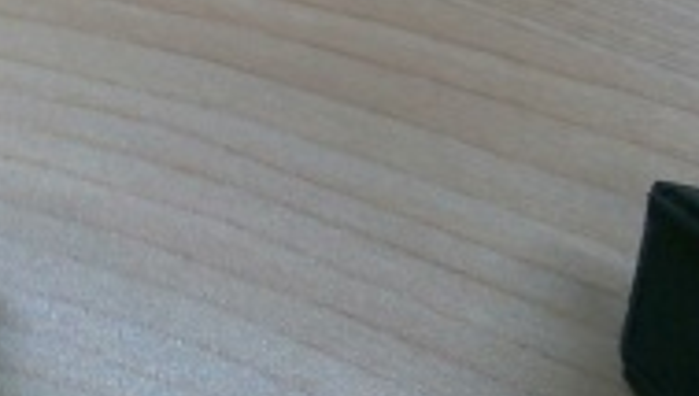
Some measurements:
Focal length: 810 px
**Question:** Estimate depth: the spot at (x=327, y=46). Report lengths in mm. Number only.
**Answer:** 120

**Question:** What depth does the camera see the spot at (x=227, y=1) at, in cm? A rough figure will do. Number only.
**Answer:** 12

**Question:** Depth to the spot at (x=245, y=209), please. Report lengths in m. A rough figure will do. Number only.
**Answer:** 0.11

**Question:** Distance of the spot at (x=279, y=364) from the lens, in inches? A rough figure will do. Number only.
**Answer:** 4

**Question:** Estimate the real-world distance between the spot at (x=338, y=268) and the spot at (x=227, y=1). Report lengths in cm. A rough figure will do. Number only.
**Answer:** 5

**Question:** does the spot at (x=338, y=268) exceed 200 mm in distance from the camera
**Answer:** Nope.

